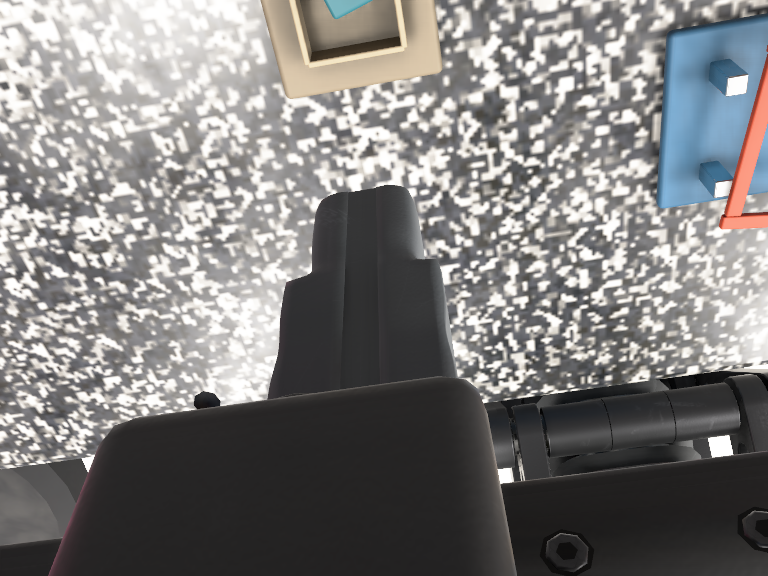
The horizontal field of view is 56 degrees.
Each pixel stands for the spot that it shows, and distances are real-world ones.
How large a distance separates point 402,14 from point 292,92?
0.069 m

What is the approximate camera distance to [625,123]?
0.381 m

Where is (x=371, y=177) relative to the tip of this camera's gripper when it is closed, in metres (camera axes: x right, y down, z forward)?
(-0.005, -0.051, 0.239)

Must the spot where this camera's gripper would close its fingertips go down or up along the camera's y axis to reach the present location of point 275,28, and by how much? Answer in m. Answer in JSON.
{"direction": "up", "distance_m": 0.113}

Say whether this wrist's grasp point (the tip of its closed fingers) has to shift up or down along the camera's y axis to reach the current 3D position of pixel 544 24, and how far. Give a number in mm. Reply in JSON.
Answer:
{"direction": "up", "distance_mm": 118}

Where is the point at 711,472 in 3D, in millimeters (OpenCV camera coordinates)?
(32, 18, 70)

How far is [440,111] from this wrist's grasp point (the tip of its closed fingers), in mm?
234

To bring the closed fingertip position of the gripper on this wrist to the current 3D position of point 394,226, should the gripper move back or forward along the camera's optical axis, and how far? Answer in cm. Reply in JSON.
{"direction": "back", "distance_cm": 2.3}

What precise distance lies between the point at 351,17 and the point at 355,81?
0.101 ft

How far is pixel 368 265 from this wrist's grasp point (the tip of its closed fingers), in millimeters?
32

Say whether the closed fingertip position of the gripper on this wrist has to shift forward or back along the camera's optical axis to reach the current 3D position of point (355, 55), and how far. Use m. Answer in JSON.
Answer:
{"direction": "forward", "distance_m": 0.175}

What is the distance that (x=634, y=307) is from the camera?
0.456m

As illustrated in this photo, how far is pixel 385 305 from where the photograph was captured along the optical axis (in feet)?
0.378

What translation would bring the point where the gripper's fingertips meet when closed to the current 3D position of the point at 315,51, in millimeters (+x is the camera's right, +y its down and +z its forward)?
(-31, -104, 187)

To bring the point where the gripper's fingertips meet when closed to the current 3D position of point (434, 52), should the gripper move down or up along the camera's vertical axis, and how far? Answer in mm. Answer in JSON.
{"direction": "up", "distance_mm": 104}

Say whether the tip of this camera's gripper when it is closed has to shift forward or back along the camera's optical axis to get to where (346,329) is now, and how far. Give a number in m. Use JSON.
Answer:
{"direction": "back", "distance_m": 0.044}

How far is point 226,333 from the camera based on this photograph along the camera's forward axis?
0.461 meters

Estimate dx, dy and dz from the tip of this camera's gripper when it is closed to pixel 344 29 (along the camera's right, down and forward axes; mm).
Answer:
(-17, -113, 183)

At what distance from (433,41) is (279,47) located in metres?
0.074

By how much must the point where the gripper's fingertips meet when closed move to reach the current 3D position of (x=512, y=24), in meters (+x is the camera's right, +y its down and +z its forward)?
(0.065, -0.118, 0.191)
